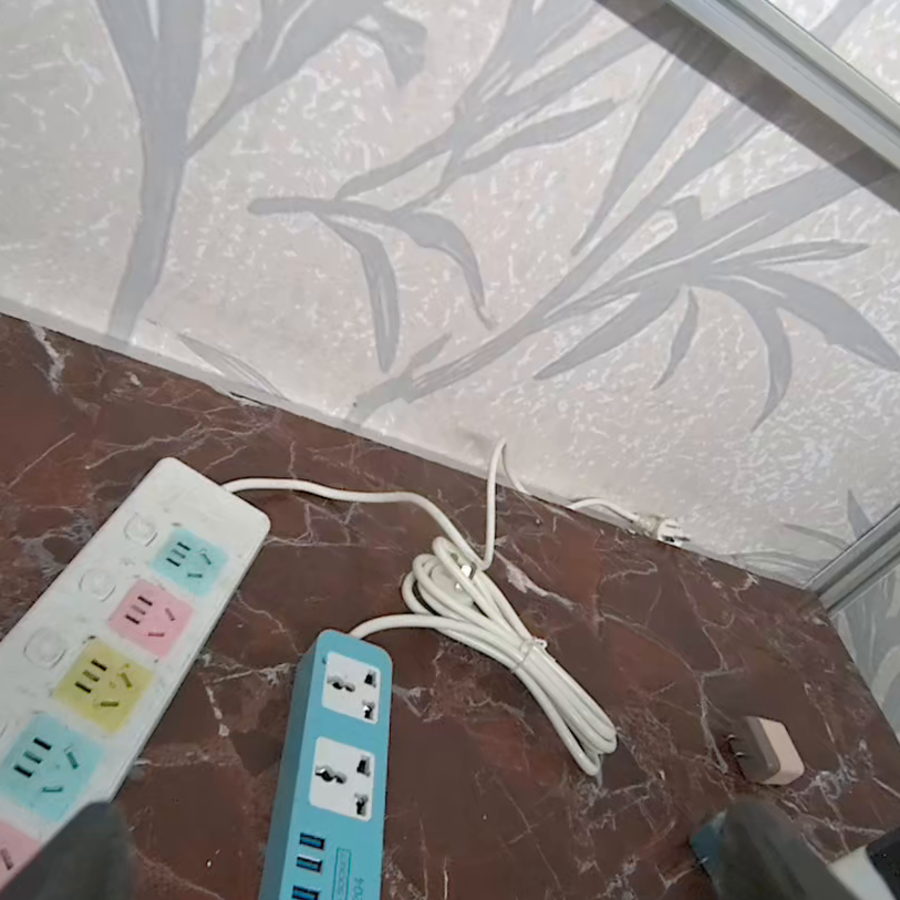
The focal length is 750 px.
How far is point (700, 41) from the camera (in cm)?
50.8
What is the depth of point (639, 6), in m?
0.489
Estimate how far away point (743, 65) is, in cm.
52.1
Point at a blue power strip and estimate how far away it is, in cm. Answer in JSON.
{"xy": [320, 897], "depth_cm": 33.8}
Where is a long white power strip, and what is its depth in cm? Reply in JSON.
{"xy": [24, 748], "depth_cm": 32.1}
